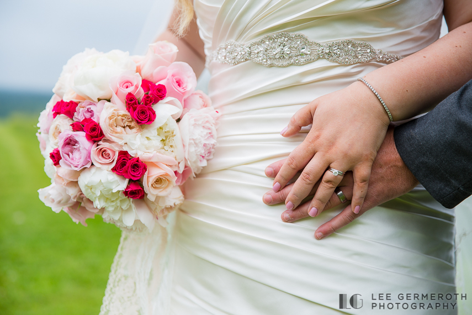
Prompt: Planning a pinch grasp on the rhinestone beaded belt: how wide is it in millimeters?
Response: About 39 mm.

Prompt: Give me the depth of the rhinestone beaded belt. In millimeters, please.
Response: About 510 mm.

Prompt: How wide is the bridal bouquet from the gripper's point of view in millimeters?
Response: About 252 mm.

